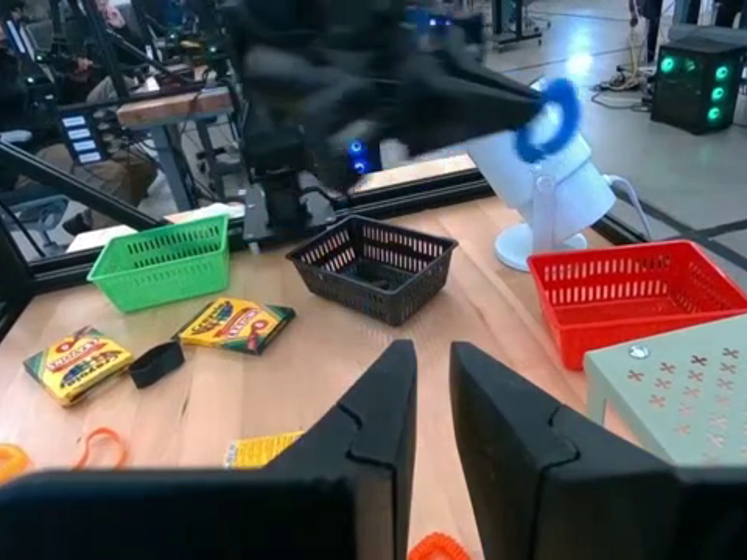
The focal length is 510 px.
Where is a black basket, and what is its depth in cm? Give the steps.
Location: (372, 265)
Edge pixels: (292, 250), (440, 286)
Size in pixels = sqrt((440 - 292)**2 + (286 - 250)**2) = 152 px
Physical size ~ 16.7 cm
Depth = focal length * physical size / size in pixels = 510 * 16.7 / 152 = 56.0 cm
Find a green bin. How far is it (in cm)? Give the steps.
Location: (162, 265)
Edge pixels: (93, 282), (227, 249)
Size in pixels = sqrt((227 - 93)**2 + (282 - 249)**2) = 138 px
Physical size ~ 14.9 cm
Depth = focal length * physical size / size in pixels = 510 * 14.9 / 138 = 55.1 cm
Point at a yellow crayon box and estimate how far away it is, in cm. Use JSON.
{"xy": [86, 358], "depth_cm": 50.2}
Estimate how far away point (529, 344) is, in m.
0.458
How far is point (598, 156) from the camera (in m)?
3.046
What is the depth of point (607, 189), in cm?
51.5
